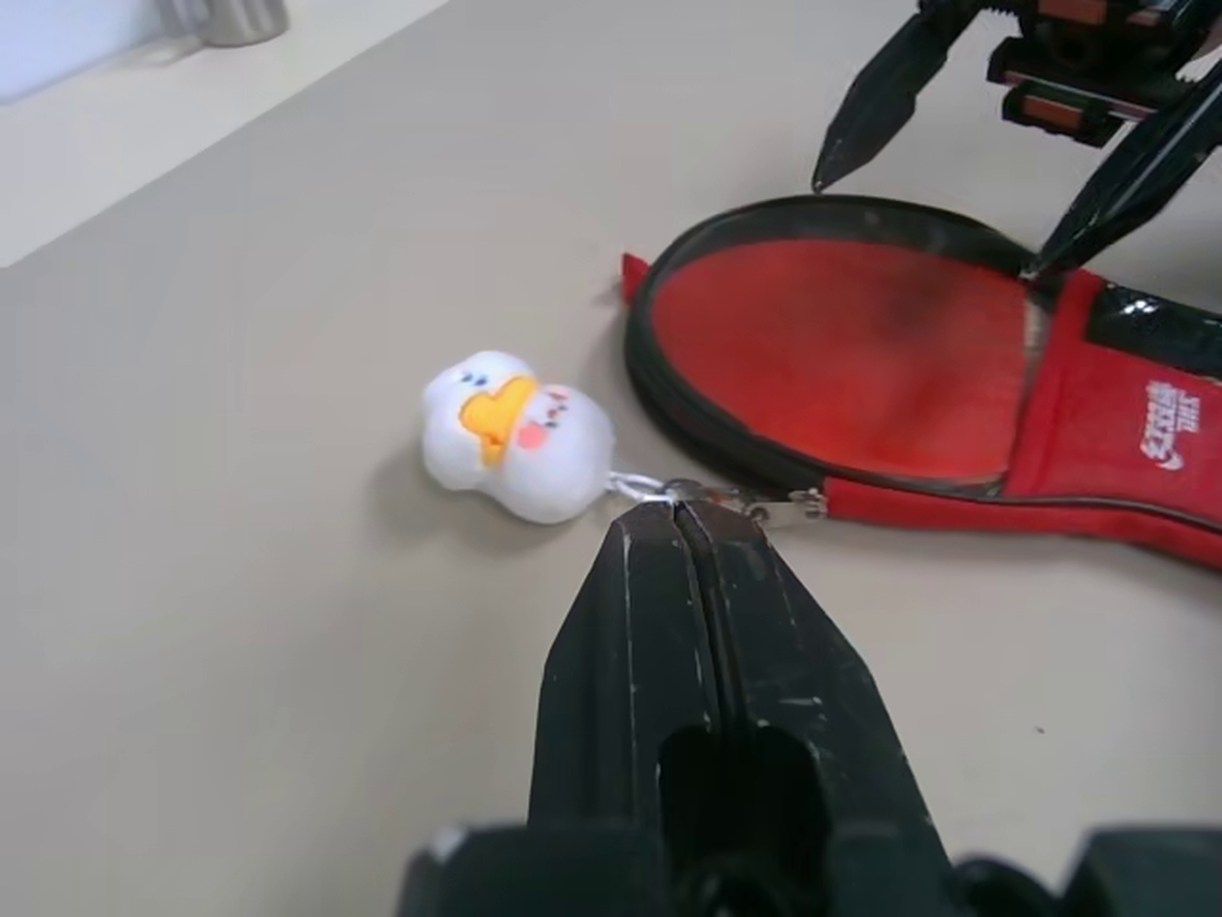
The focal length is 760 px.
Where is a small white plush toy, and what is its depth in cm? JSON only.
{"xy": [510, 438], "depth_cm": 23.3}
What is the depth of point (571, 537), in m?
0.251
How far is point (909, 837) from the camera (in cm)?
5.7
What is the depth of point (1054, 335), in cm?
27.2
